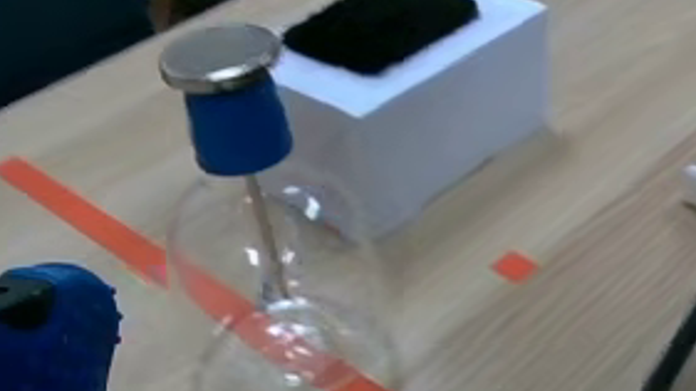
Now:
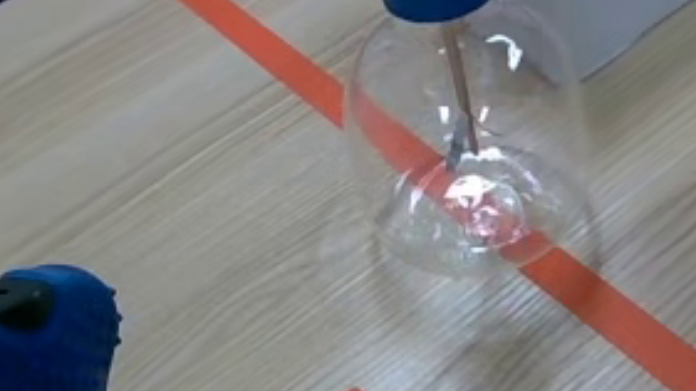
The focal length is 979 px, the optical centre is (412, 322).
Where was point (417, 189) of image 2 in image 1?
[233, 334]
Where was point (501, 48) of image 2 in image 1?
[300, 203]
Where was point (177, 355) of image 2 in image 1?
out of view
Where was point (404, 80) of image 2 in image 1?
[219, 240]
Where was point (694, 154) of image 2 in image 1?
[475, 295]
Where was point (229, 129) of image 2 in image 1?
hidden
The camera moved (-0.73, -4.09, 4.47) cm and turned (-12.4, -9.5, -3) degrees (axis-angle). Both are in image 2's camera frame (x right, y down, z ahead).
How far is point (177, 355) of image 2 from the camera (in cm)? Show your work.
In image 1: out of view, so can't triangulate
Depth by eye ≈ 40.0 cm
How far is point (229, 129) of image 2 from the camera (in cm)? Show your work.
In image 1: hidden, so can't triangulate
Depth by eye ≈ 48.1 cm
